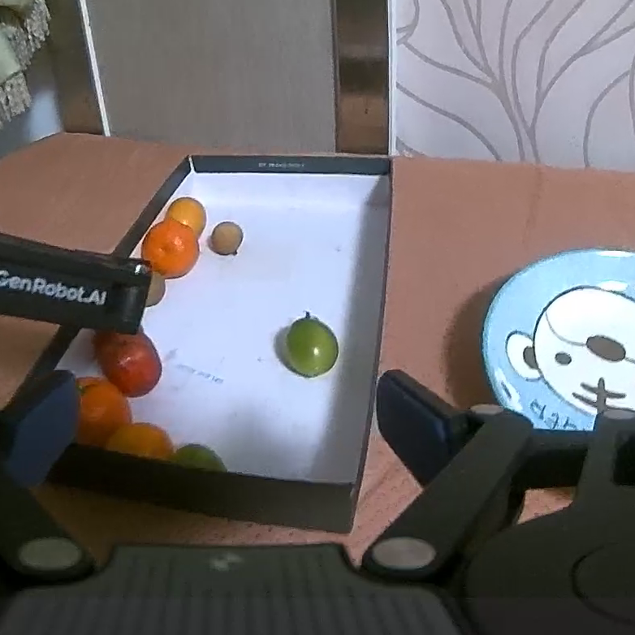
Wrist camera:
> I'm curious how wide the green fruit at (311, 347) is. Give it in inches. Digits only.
1.3
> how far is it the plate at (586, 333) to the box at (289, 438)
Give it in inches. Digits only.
7.7
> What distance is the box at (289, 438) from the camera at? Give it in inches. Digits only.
11.6
